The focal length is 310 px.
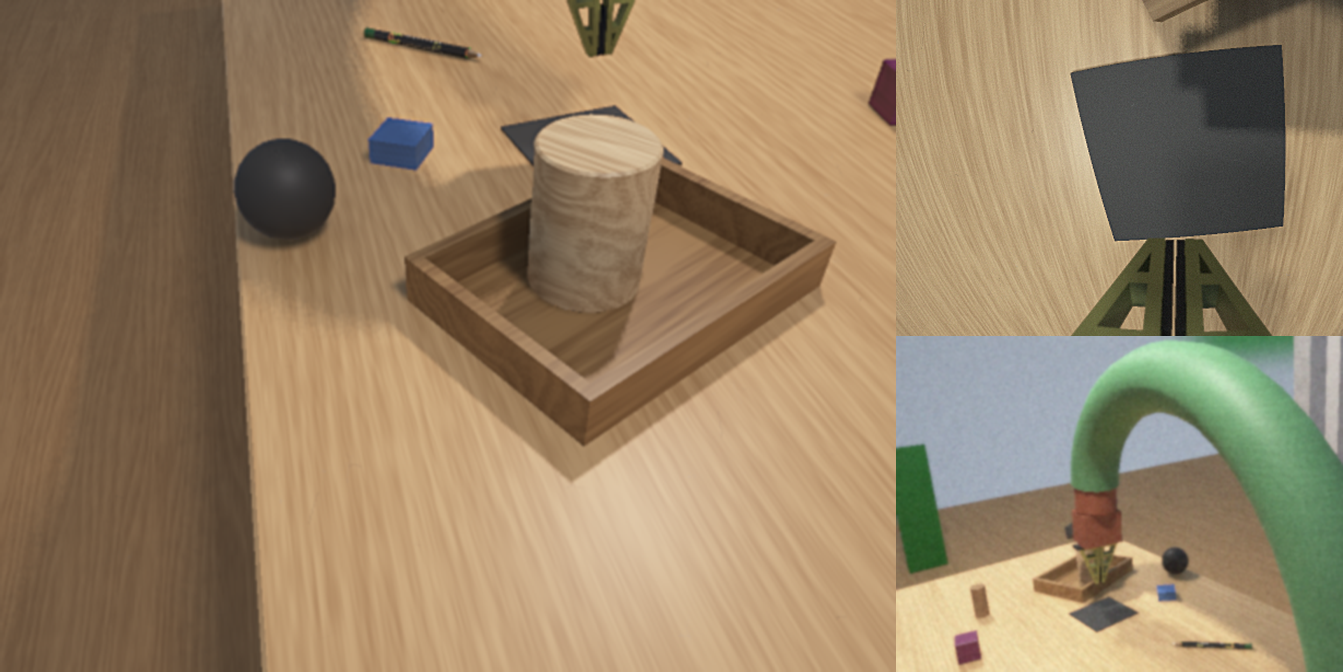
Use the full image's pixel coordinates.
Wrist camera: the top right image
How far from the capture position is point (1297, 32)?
0.336 feet

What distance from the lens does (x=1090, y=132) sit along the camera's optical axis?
141mm

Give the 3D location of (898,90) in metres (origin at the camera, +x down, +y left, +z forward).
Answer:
(-0.047, 0.146, 0.162)

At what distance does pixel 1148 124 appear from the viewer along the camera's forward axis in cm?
13.3

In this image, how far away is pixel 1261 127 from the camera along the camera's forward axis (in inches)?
4.80

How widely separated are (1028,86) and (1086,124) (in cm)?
3.5

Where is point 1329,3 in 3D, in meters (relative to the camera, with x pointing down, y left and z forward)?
(-0.069, -0.084, 0.093)

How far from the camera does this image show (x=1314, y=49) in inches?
4.06

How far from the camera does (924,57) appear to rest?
14.7 cm

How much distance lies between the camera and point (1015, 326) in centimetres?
24.4

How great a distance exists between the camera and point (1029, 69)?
0.14 meters

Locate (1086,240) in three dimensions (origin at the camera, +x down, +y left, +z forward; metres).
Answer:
(0.041, 0.020, 0.174)

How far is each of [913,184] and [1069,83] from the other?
0.496ft

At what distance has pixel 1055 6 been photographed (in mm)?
121
